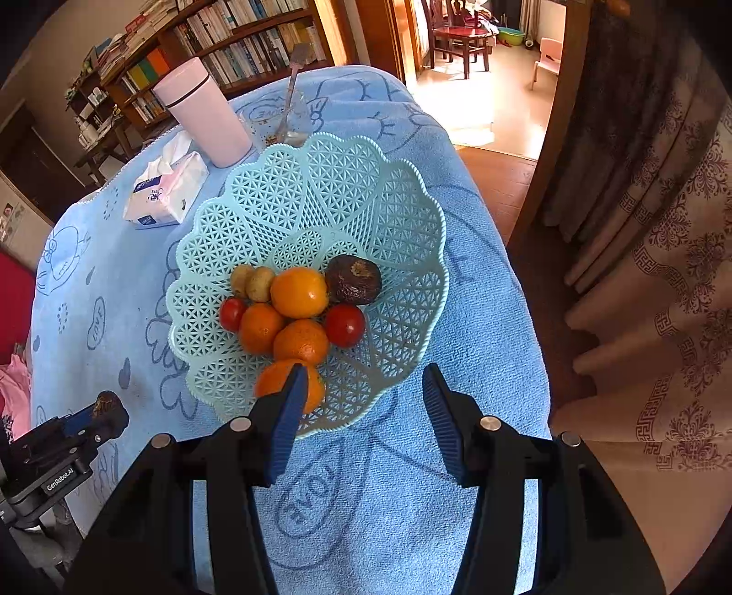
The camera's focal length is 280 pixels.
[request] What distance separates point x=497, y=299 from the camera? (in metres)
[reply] 0.17m
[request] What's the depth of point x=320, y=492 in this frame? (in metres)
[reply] 0.16m
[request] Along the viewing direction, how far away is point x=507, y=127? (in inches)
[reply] 51in
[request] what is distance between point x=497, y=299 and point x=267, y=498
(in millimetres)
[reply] 220mm
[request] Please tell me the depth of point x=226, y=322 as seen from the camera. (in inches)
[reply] 8in
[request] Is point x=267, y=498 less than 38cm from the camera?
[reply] yes
